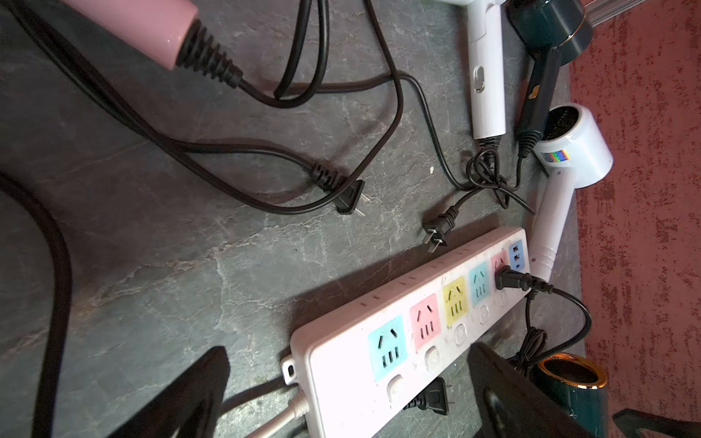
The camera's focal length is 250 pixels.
How close are the fingertips to the black plug near (432, 399), distance-wise? In centimetres, please. Answer in a sentence.
From the end effector fingertips to the black plug near (432, 399) it is 18.4 cm.
Which side of the fingers is the white blow dryer near (573, 152) on, and how far over? In centimetres, please. Answer in a sentence.
The lateral offset of the white blow dryer near (573, 152) from the gripper fingertips is 31.3 cm right.
Estimate the distance between the fingertips and the power strip near (368, 354). In centimetres, please. Answer in a sentence.
The power strip near (368, 354) is located 8.2 cm from the end effector's fingertips.
